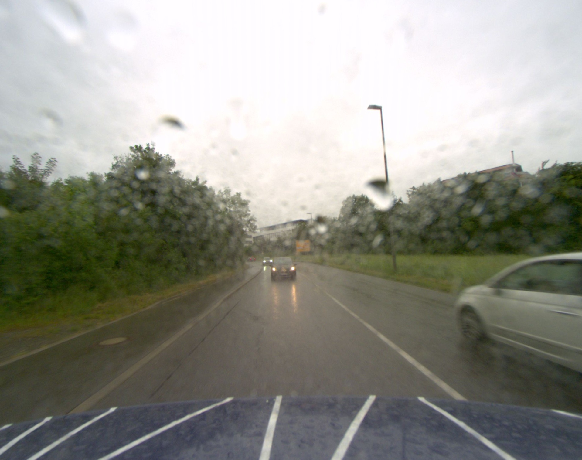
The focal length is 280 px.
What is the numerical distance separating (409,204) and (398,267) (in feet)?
100

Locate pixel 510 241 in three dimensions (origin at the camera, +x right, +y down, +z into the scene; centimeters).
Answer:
(2182, 125, 2855)

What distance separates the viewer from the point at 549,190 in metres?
27.9

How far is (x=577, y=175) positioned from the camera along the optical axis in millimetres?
26871

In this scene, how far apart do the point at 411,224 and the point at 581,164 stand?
1862cm

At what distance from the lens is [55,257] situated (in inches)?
312

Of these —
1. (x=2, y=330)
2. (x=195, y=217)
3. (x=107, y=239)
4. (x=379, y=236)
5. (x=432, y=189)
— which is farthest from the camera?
(x=379, y=236)

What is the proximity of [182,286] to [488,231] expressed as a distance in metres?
31.3

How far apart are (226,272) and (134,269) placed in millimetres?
15297

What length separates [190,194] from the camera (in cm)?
1916

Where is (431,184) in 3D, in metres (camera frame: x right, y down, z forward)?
(17.51, -5.50, 36.17)

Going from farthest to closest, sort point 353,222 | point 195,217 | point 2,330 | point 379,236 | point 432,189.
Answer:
point 353,222 → point 379,236 → point 432,189 → point 195,217 → point 2,330

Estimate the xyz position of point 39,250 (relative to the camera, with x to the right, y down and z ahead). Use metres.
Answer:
(-7.28, 0.60, 7.67)

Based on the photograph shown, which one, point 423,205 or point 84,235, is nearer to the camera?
point 84,235

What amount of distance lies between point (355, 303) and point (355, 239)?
2510 inches

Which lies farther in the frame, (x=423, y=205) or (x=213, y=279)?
(x=423, y=205)

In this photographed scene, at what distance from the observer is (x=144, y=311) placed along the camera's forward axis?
8.61 meters

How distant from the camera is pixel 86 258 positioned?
28.5 ft

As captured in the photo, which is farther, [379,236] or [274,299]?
[379,236]

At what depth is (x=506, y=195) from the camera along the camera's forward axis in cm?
3075

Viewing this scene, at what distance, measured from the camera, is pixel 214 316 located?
7.61m

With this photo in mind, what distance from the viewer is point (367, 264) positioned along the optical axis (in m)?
22.0

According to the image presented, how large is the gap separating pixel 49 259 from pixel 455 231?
39.2m
